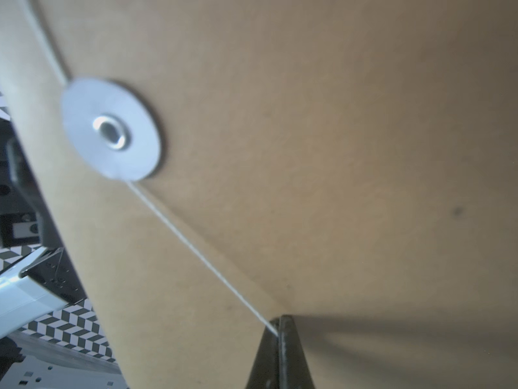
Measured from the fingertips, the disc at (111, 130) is 9 cm away.
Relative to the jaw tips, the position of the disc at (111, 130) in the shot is higher.
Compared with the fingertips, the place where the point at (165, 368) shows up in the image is lower.
